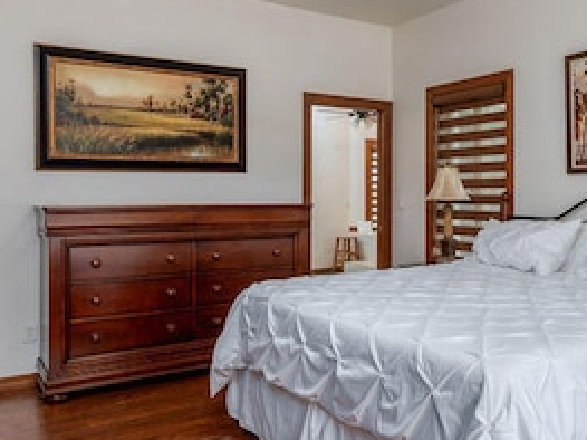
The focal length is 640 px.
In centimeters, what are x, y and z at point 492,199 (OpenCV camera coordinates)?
(151, -15, 461)

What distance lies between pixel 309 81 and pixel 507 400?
13.3 ft

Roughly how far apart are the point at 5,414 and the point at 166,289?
1070mm

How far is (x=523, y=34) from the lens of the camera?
4242 mm

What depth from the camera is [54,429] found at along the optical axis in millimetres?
3681

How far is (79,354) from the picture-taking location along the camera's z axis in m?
4.16

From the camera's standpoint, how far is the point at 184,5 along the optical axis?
4.89 metres

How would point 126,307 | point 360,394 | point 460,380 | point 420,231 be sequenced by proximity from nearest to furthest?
1. point 460,380
2. point 360,394
3. point 126,307
4. point 420,231

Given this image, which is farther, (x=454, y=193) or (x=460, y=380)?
(x=454, y=193)

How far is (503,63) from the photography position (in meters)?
4.43

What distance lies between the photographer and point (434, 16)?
5150mm

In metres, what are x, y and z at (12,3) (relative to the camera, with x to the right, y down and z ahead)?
(-1.73, -1.39, 4.43)

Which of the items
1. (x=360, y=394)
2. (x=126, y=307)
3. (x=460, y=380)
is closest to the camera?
(x=460, y=380)

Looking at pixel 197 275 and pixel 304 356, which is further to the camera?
pixel 197 275

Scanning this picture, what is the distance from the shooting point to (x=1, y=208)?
446 cm

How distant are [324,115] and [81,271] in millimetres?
5913

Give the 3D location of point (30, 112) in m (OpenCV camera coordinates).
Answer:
(-1.64, -0.71, 4.51)

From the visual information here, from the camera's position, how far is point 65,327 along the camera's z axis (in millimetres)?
4132

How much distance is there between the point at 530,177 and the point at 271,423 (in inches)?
95.8

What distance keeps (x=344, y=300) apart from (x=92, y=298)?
1.98 meters

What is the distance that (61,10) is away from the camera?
4.55m

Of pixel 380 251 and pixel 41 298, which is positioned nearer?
pixel 41 298

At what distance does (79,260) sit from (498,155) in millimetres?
2894
